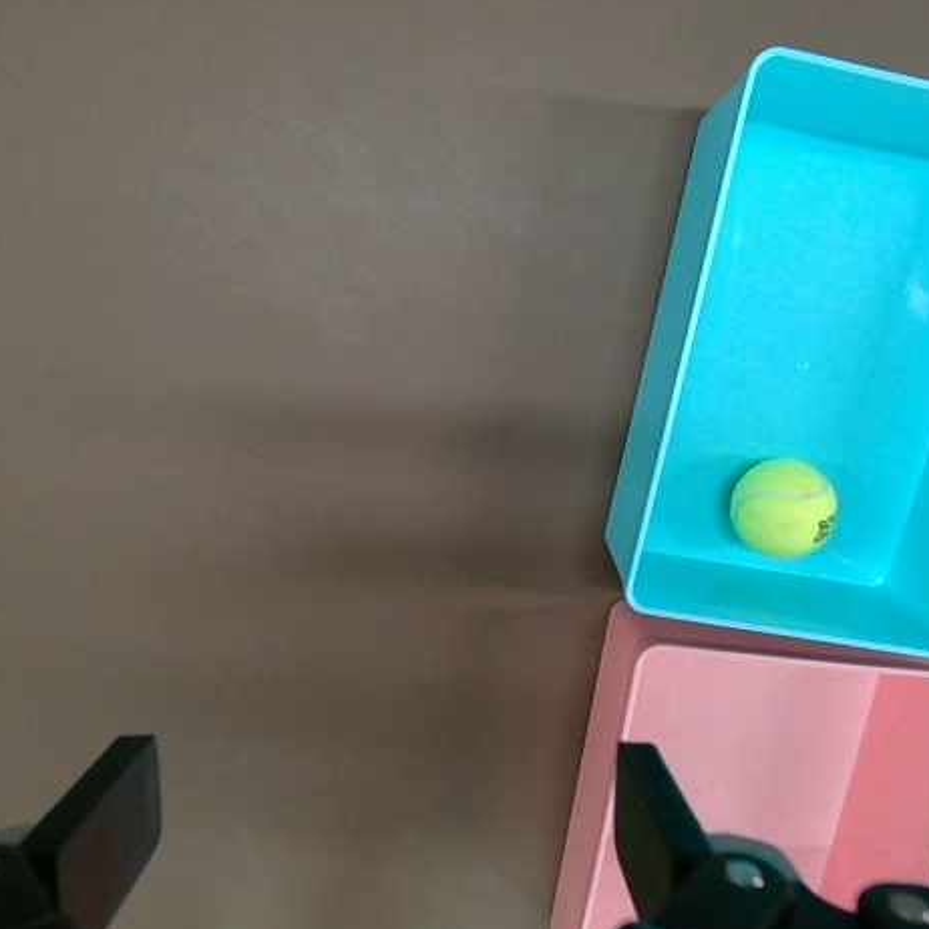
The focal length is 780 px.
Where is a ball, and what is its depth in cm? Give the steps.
Location: (783, 507)
Opposite edges: (784, 457), (784, 558)
Size in pixels = 558 − 457 = 101 px
Physical size ≈ 6.7 cm
Depth = focal length × physical size ÷ size in pixels = 780 × 6.7 ÷ 101 = 51.7 cm
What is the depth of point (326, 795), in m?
0.605
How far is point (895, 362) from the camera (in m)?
0.546
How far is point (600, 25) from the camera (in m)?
0.491
